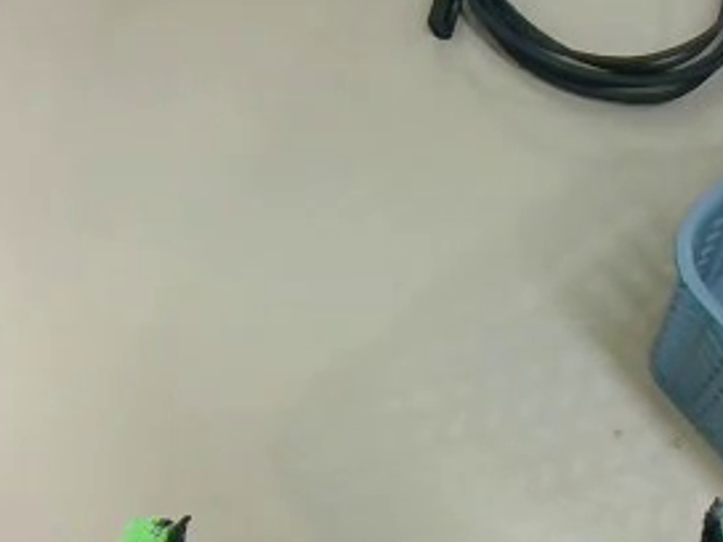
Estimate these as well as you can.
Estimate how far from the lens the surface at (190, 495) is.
It's roughly 410 mm from the lens.

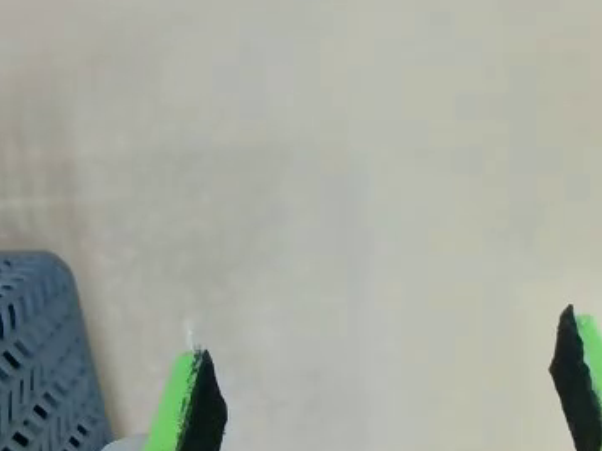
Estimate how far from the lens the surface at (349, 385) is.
It's roughly 335 mm from the lens.

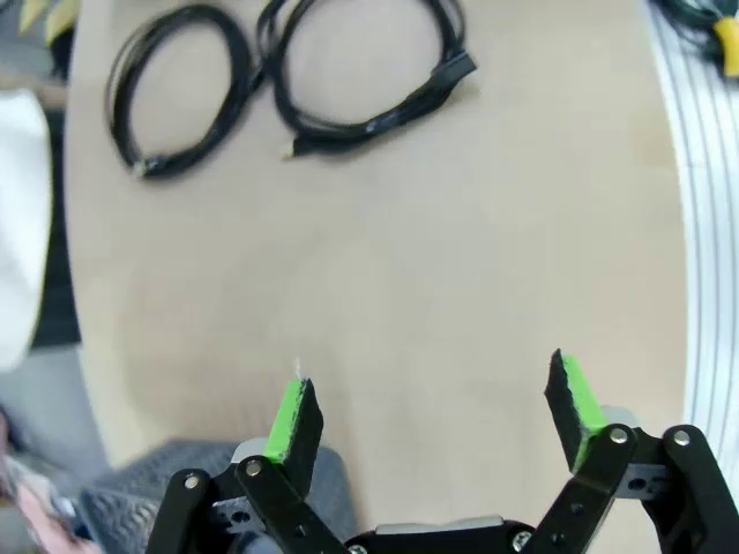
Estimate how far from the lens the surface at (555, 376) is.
It's roughly 129 mm from the lens.

